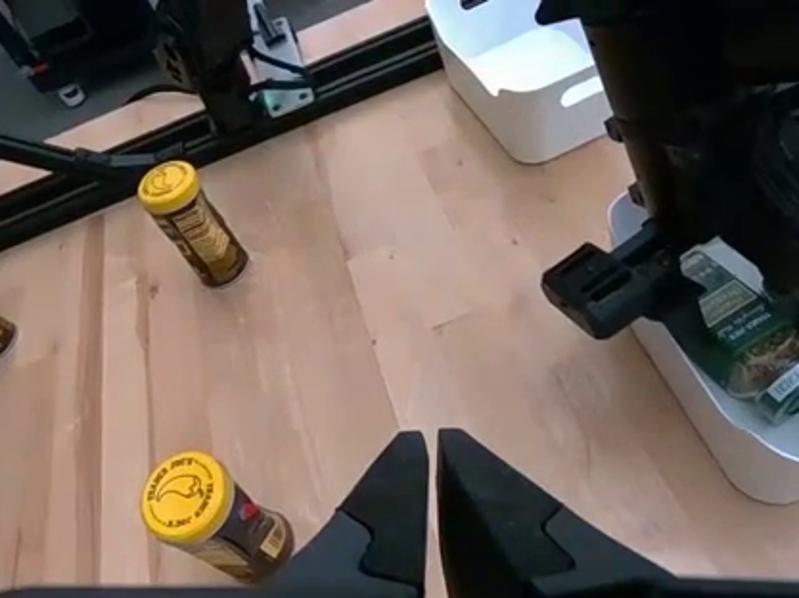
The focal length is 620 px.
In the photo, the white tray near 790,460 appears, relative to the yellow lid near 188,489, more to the right.
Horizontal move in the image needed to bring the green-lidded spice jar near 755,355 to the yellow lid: left.
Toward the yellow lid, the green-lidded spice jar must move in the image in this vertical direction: down.
